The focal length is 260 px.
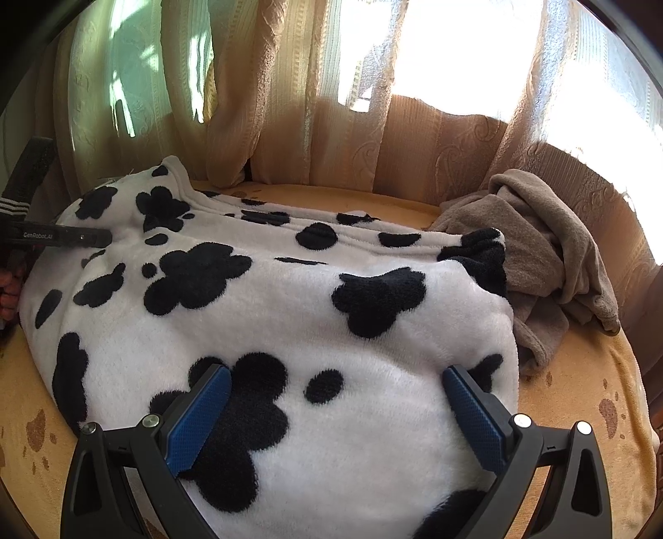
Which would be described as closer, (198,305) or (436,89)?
(198,305)

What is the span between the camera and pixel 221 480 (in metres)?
0.071

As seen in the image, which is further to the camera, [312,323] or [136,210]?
[136,210]

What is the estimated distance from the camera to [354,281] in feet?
0.441

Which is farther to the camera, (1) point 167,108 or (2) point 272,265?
(1) point 167,108

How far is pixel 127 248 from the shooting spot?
0.175 m

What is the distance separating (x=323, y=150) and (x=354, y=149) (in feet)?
0.162

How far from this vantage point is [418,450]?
8.0cm

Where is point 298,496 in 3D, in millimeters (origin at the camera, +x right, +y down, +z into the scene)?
(-13, 73, 69)

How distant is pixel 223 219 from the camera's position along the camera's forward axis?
0.234 m

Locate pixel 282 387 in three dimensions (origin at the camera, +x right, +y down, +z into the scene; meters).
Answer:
(-0.023, 0.041, 0.105)

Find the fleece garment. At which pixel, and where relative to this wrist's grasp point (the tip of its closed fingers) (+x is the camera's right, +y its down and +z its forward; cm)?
(265,315), offset (-3.7, -2.5, -0.2)

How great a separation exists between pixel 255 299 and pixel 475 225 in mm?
209

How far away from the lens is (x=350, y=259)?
199 mm

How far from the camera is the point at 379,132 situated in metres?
0.273

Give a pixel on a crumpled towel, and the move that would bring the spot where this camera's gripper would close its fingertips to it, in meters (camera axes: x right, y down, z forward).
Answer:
(551,248), offset (0.188, -0.075, 0.032)

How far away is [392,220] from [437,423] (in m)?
0.268

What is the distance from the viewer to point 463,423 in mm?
81

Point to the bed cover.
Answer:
(580, 381)

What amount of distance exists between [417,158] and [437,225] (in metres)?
0.119
